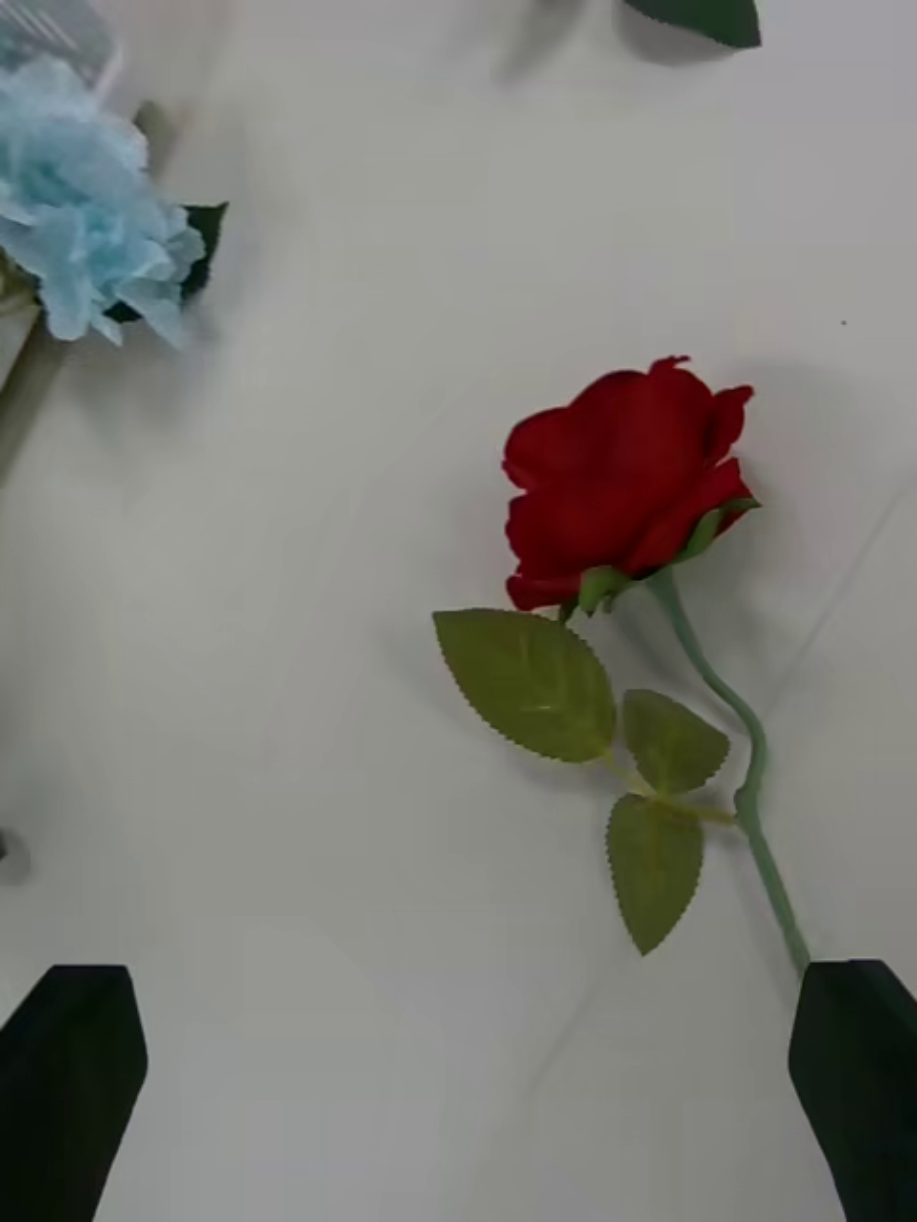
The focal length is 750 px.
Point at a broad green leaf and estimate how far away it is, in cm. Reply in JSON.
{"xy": [667, 745], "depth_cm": 22.7}
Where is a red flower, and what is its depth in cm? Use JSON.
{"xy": [629, 472], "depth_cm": 21.0}
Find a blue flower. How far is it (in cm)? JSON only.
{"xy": [75, 197], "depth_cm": 35.6}
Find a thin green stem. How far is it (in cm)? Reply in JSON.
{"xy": [746, 799], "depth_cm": 24.2}
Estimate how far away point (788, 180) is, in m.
0.268
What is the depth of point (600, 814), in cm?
26.7
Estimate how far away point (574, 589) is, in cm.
23.4
